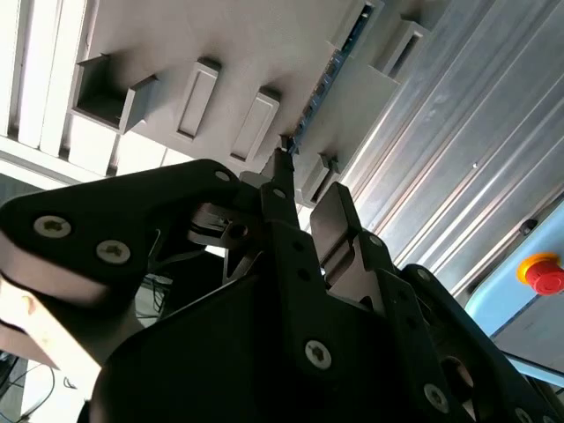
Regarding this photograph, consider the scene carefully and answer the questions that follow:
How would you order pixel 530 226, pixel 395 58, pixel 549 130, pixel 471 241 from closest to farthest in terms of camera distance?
pixel 395 58 < pixel 549 130 < pixel 530 226 < pixel 471 241

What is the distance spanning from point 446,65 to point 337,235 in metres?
0.193

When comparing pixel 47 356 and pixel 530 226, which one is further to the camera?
pixel 530 226

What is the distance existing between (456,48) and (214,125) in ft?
0.606

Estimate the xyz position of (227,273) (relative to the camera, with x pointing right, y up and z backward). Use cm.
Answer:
(-1.7, -2.1, -11.5)

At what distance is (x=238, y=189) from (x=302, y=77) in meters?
0.167

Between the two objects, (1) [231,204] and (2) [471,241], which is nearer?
(1) [231,204]

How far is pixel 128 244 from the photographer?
0.241 ft

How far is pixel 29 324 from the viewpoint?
2.73 inches

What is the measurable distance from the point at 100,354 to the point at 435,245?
1.086 feet

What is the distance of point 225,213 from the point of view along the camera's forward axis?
107 millimetres

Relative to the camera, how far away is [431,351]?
8.1cm

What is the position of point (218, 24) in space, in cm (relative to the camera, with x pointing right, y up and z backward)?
(-4.2, 12.4, -23.4)

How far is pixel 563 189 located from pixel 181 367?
365 millimetres

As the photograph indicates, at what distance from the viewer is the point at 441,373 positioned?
7.7cm

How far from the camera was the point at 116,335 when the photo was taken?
67mm

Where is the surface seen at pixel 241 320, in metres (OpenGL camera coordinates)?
(-0.008, -0.024, -0.074)

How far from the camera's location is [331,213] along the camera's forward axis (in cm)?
14.8

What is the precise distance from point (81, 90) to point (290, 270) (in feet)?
0.694

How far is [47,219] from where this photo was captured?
2.75 inches

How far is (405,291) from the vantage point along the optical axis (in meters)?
0.098

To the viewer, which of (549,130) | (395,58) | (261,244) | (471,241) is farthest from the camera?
(471,241)

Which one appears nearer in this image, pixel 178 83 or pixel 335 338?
pixel 335 338
